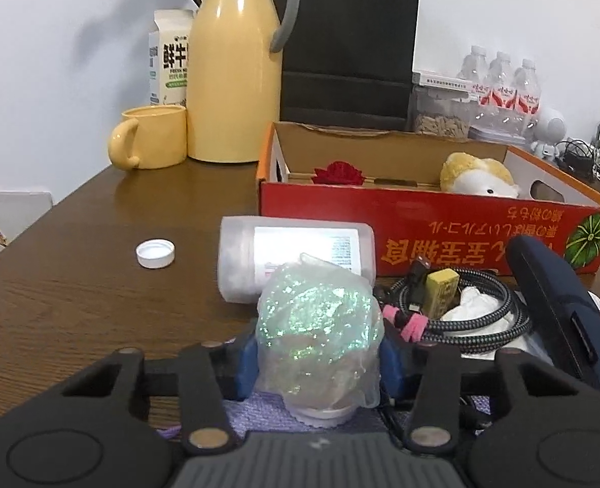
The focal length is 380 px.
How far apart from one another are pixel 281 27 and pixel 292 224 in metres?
0.356

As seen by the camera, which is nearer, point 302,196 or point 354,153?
point 302,196

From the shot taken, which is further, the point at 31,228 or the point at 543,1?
the point at 543,1

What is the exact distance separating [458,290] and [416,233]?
49 mm

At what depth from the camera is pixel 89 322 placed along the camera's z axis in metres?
0.213

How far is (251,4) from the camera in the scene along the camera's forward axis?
0.429 metres

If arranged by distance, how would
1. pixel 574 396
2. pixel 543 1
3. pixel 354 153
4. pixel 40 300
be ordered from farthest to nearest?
1. pixel 543 1
2. pixel 354 153
3. pixel 40 300
4. pixel 574 396

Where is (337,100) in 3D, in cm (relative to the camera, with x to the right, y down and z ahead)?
(6.1, -24.4, 61.0)

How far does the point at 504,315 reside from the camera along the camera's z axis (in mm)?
187

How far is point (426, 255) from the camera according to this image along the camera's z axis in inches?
10.44

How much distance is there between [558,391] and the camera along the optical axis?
7.1 centimetres

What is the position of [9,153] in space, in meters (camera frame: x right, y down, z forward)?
(-0.768, -0.230, 0.759)

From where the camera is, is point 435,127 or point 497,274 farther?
point 435,127

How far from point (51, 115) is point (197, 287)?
2.534 ft

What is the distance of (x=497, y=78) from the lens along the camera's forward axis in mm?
656

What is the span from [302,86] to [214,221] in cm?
36.0

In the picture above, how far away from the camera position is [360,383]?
12.6cm

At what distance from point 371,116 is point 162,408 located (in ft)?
1.888

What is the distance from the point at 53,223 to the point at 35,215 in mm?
676

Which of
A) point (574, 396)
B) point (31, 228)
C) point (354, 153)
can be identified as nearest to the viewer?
point (574, 396)

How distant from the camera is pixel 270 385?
5.07 inches

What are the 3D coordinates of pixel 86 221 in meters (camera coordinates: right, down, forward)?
(-0.216, -0.022, 0.340)

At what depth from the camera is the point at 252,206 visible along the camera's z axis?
1.267 ft
